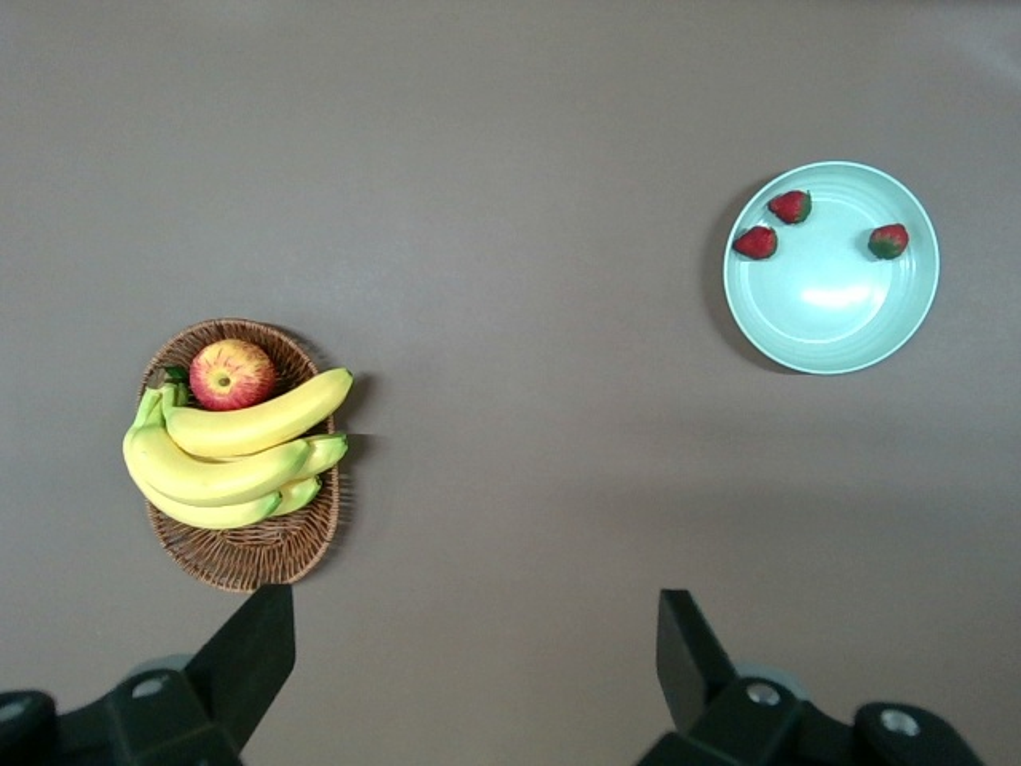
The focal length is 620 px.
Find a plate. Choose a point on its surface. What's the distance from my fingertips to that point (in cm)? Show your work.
Where the fingertips would meet: at (476, 623), depth ≈ 16.4 cm
Plate: at (827, 310), depth ≈ 60.0 cm
Ahead = object depth − fingertip depth = 60.0 − 16.4 = 43.6 cm
Right of the fingertips ≈ 31.4 cm
Down from the fingertips ≈ -14.0 cm
Total distance = √(ahead² + right² + down²) = √(43.6² + 31.4² + (-14.0)²) = 55.5 cm
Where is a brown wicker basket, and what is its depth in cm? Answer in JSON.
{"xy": [281, 549], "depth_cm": 64.0}
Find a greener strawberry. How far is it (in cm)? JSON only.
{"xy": [887, 240], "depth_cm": 56.7}
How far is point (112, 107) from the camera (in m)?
0.630
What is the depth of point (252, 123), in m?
0.623
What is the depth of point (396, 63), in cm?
61.1
